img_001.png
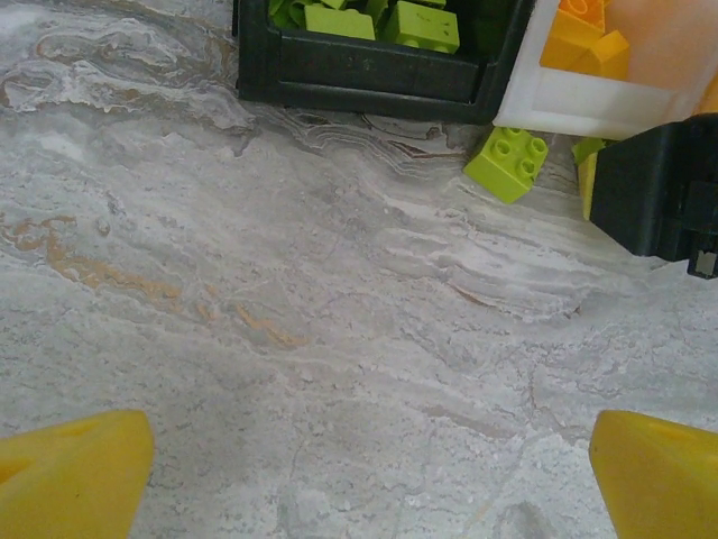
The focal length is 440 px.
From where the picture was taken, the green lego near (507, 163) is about 220 mm away.
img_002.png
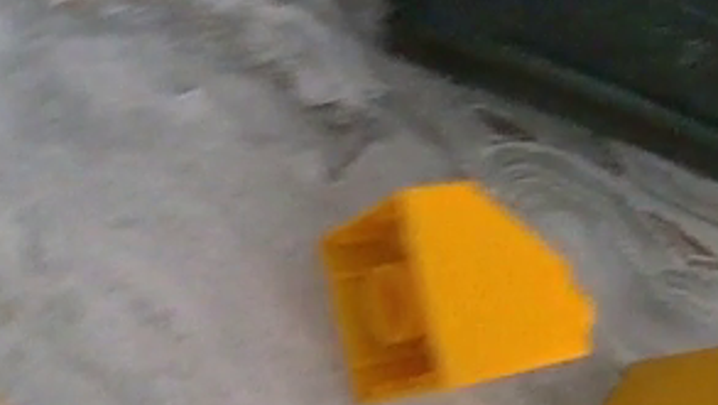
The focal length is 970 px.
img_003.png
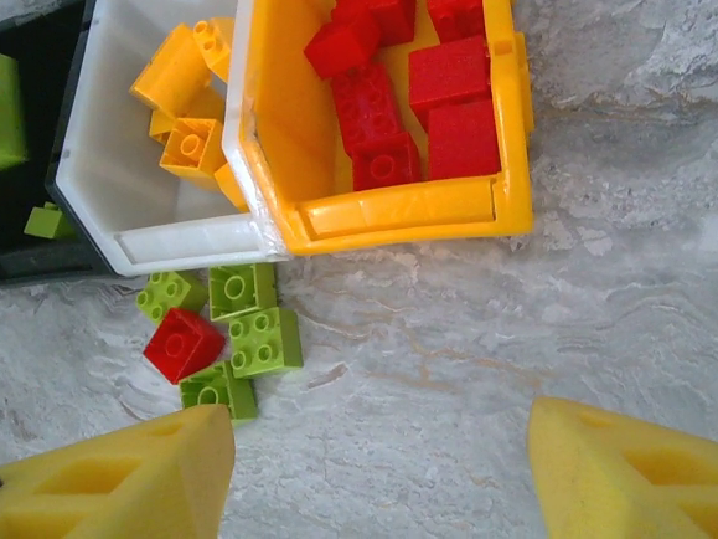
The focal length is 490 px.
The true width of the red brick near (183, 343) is 37 mm.
